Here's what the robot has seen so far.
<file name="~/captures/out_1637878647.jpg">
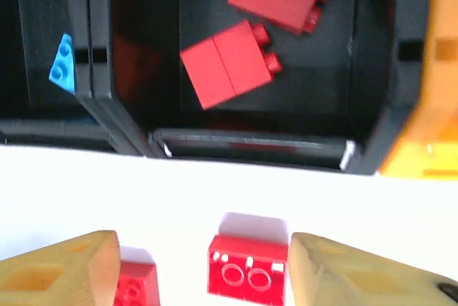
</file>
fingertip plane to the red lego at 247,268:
2.6 inches.
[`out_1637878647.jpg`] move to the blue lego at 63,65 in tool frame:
3.5 inches left; 0.7 inches up; 5.2 inches forward.
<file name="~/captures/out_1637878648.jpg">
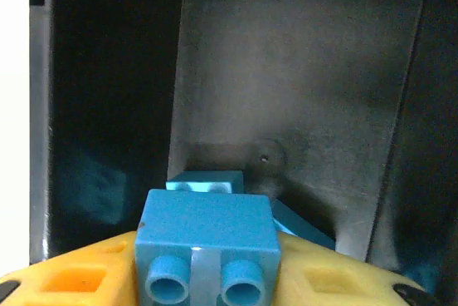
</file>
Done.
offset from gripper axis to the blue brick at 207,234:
0.0 inches right; 0.7 inches up.
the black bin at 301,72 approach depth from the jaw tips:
2.6 inches.
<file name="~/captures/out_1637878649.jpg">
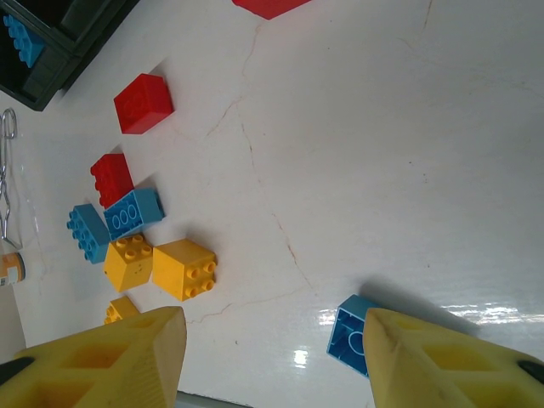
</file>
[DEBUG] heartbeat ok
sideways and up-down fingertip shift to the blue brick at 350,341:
1.6 inches right; 2.8 inches down.
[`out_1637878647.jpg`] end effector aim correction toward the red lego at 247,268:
1.0 inches right; 3.4 inches down.
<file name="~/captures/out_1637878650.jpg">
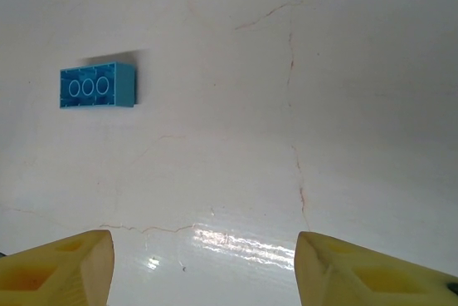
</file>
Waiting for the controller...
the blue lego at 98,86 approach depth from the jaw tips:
6.3 inches.
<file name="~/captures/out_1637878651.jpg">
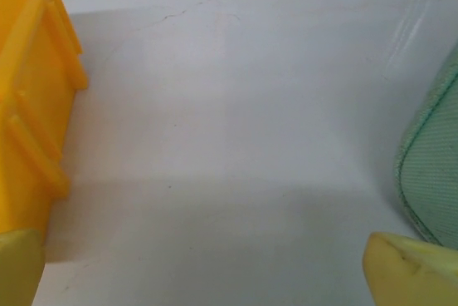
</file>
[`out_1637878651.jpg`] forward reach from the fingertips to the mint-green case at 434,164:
2.0 inches.
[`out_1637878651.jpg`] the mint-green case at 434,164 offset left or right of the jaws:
3.9 inches right.
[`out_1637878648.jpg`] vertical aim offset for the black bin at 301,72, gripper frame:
1.3 inches up.
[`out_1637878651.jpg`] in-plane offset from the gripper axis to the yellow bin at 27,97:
3.2 inches left; 0.8 inches up.
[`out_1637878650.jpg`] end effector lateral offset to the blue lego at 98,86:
3.1 inches left.
